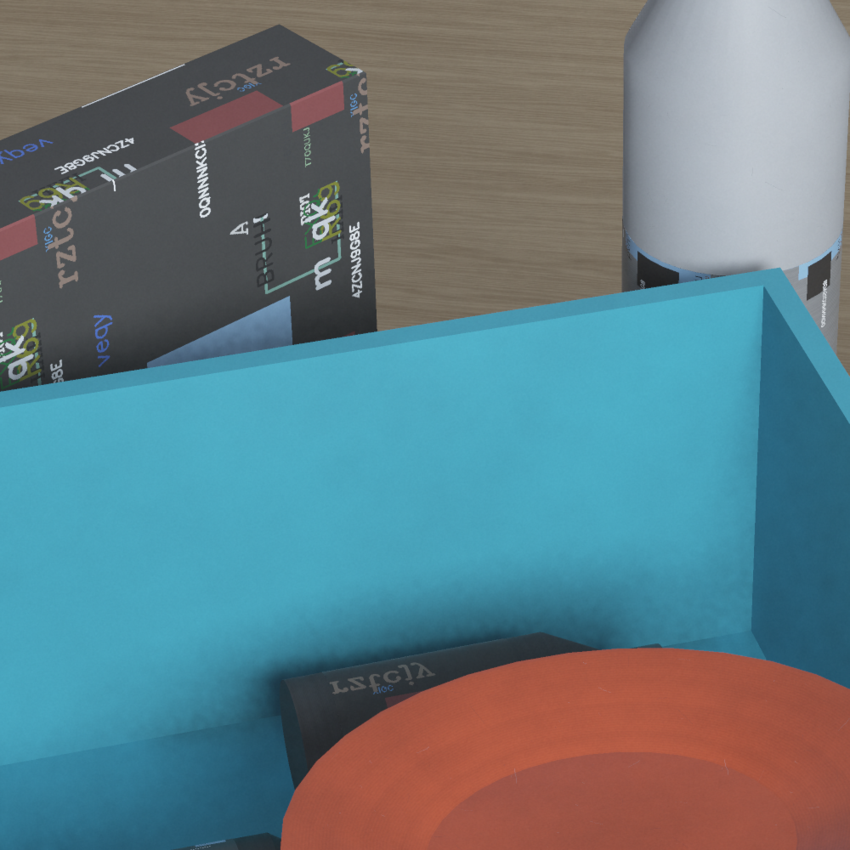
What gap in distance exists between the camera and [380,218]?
2937 millimetres

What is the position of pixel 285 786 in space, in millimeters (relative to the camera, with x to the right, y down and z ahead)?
(-54, 140, 1304)

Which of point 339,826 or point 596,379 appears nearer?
point 339,826

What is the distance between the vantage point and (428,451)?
1.28 m

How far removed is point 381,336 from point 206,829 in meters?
0.20

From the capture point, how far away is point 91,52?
3199mm

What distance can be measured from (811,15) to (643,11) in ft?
0.22

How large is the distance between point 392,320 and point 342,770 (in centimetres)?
167.8

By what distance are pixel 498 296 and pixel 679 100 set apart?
5.099 feet

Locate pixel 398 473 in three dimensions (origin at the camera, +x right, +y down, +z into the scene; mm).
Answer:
(-10, 19, 1287)

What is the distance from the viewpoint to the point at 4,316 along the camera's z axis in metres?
1.28

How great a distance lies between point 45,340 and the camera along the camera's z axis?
1.30 meters

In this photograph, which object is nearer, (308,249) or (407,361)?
(407,361)

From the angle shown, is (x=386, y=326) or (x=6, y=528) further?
(x=386, y=326)

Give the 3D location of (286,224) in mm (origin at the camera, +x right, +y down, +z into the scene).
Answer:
(-56, -81, 1364)

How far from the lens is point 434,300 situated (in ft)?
9.28

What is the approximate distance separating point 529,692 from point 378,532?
14.4 centimetres

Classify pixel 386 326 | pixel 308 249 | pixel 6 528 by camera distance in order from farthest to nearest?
pixel 386 326, pixel 308 249, pixel 6 528

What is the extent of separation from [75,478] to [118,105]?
0.17m

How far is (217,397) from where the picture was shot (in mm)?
1247

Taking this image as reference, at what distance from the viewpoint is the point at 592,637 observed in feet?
4.45

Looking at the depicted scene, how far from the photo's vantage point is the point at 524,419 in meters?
1.29

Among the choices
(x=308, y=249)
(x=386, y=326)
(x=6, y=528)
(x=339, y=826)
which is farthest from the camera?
(x=386, y=326)
